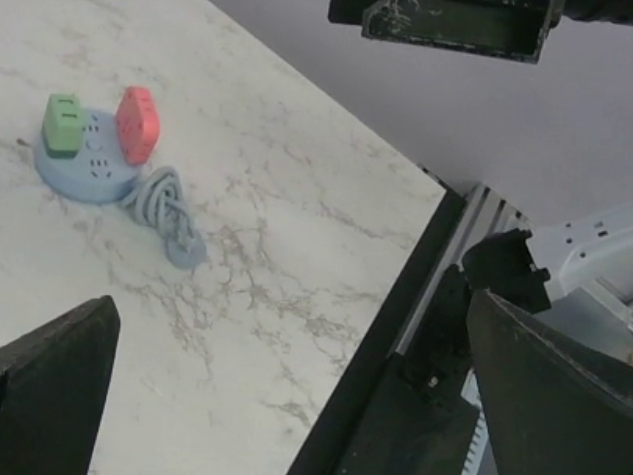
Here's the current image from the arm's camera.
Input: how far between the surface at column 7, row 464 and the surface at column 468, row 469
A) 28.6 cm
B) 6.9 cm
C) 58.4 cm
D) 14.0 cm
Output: C) 58.4 cm
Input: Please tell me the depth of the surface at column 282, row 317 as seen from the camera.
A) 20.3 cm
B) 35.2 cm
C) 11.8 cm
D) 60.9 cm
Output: D) 60.9 cm
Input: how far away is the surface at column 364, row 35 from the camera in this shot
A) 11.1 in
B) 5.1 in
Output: A) 11.1 in
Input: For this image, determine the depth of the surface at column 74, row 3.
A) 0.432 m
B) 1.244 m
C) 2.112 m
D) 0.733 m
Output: D) 0.733 m
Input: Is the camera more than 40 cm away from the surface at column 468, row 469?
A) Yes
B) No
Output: A) Yes
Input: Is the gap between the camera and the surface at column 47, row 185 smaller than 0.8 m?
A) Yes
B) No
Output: A) Yes
